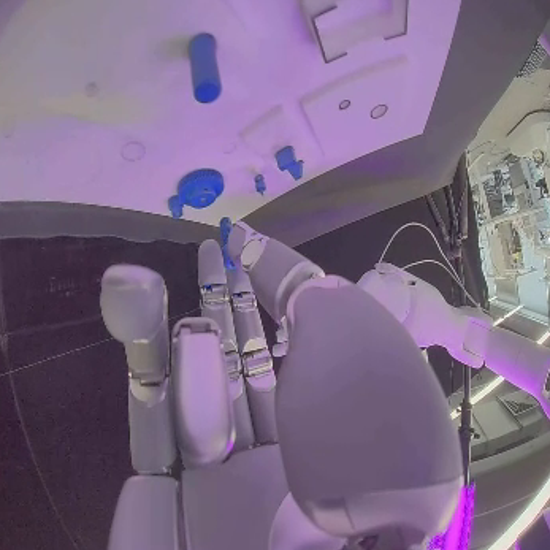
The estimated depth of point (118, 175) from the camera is 186 mm.
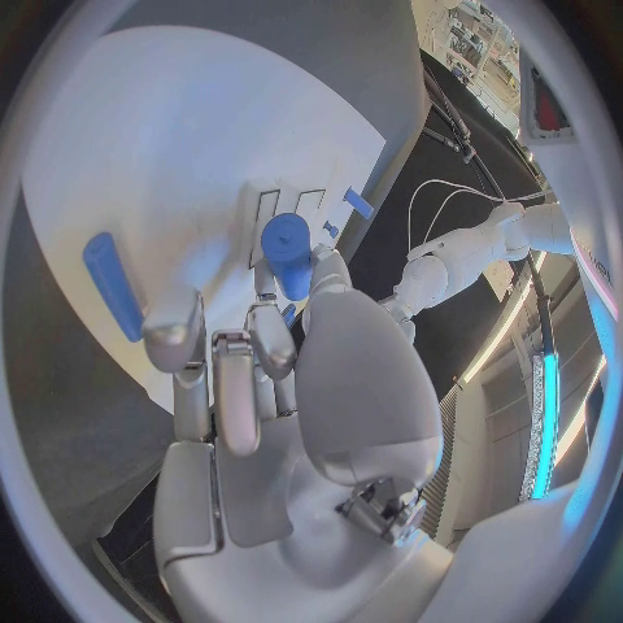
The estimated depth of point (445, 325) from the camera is 845 mm.
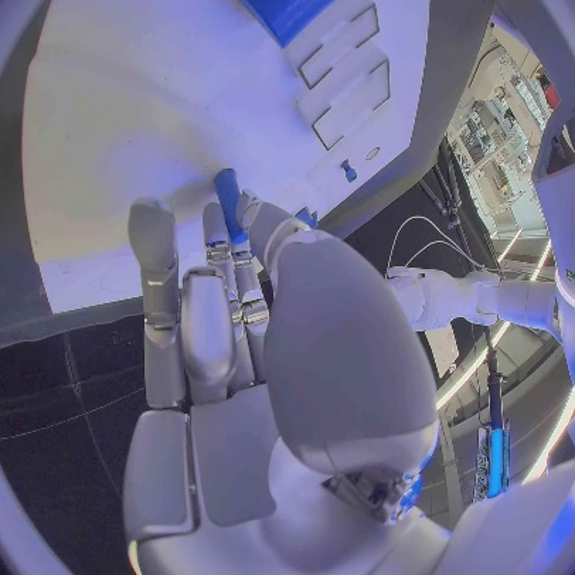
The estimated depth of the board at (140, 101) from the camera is 58 mm.
